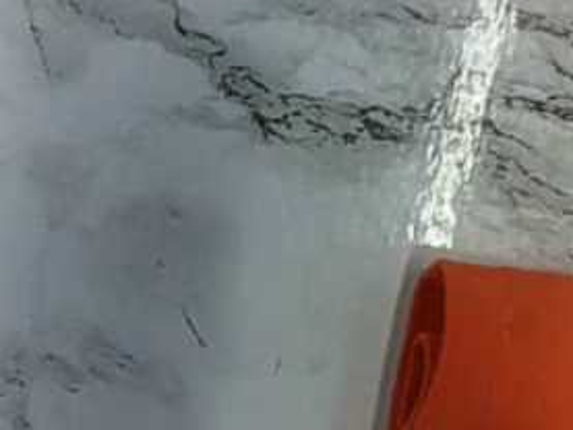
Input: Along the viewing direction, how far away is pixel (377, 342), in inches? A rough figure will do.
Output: 5 in
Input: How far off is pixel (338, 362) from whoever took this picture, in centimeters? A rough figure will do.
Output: 13 cm
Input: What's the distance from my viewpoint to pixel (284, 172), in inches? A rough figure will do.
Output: 5 in
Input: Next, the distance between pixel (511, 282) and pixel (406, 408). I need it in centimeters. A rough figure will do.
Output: 3 cm
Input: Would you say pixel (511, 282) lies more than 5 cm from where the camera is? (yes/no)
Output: Yes
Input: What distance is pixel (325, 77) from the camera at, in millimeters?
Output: 123 mm
